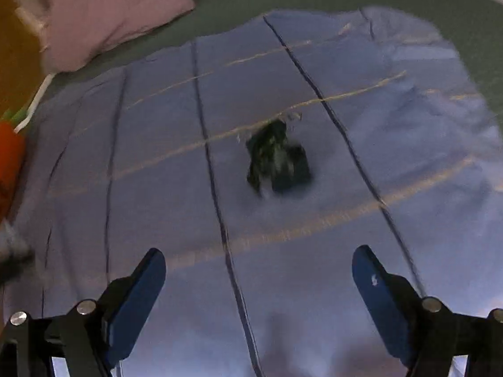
**Question:** Toward the dark crumpled wrapper, does the pink pillow at x=119, y=9 need to move up or down in the image?
**Answer:** Down

**Question:** Does the pink pillow at x=119, y=9 have to move left or right to be centred horizontally in the picture?
**Answer:** Right

**Question:** Horizontally in the image, is the dark crumpled wrapper on the left or the right of the pink pillow at x=119, y=9?
**Answer:** Right

**Question:** If the robot picked up the pink pillow at x=119, y=9 and carried it to the dark crumpled wrapper, would that object end up farther from the camera or closer to it than where it started?
**Answer:** Closer

**Question:** Based on the image, is the dark crumpled wrapper less than 10 centimeters across?
**Answer:** Yes

